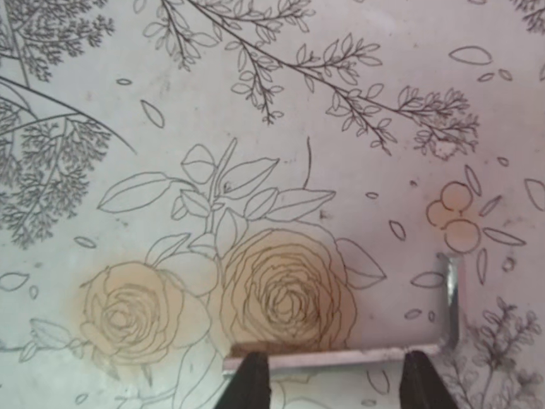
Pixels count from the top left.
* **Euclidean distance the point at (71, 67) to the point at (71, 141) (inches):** 0.7
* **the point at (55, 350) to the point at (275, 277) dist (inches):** 2.5
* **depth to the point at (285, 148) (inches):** 4.5
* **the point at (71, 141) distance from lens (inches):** 4.9
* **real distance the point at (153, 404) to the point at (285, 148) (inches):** 2.9
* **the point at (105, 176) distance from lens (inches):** 4.9
